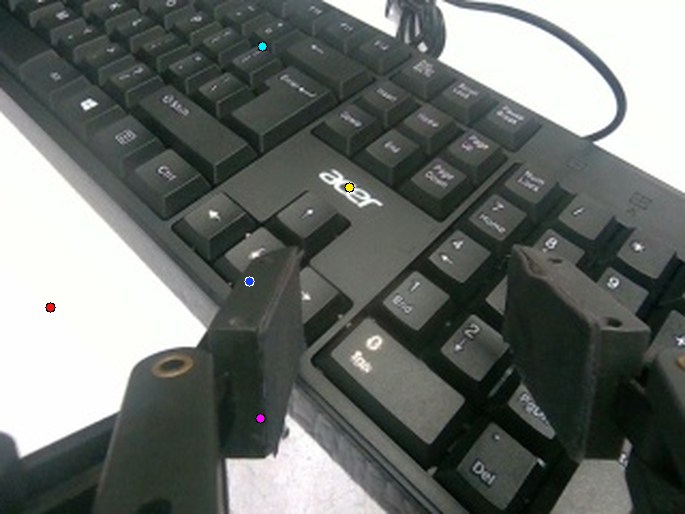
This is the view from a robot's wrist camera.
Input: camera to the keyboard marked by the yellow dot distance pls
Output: 147 millimeters.
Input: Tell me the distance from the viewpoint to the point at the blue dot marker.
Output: 84 millimeters.
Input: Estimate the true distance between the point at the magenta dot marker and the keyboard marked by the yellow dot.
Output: 90 millimeters.
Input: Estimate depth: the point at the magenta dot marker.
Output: 72 millimeters.
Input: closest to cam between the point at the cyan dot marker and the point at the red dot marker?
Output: The point at the red dot marker.
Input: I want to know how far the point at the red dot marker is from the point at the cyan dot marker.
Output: 123 millimeters.
